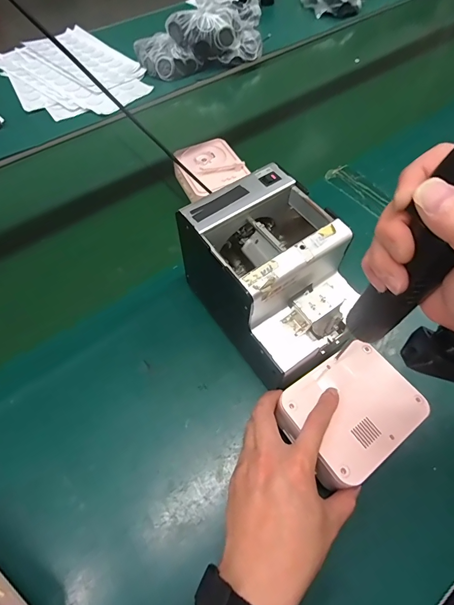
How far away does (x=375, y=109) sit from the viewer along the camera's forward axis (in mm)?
1039

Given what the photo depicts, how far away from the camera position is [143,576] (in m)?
0.328

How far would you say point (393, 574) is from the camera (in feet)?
1.060

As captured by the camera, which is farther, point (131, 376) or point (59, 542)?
point (131, 376)

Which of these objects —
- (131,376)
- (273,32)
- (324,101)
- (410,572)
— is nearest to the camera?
(410,572)

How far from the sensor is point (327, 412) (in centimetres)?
32.1

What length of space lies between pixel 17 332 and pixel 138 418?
10.09 inches

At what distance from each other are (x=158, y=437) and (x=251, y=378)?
0.120 m

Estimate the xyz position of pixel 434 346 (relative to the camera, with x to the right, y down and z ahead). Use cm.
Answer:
(15.6, 3.3, 26.8)

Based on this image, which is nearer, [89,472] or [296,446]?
[296,446]

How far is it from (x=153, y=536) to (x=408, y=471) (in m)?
0.258

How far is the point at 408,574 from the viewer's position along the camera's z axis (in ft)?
1.058

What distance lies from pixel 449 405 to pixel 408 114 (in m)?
0.885

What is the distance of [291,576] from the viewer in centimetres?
25.1

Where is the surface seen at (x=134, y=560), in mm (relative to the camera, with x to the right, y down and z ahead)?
(-84, 234, 334)

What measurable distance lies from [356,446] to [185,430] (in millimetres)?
176

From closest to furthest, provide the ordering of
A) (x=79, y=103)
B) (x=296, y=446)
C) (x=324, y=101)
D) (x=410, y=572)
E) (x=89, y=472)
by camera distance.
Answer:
(x=296, y=446)
(x=410, y=572)
(x=89, y=472)
(x=79, y=103)
(x=324, y=101)

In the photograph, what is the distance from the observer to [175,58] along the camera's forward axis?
74.8cm

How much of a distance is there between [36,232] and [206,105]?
1.786 feet

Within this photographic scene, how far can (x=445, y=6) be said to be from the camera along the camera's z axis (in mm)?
1101

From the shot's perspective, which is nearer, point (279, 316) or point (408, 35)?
point (279, 316)

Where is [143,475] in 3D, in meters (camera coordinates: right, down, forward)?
(-0.085, 0.176, 0.372)

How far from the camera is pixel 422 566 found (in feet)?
1.067
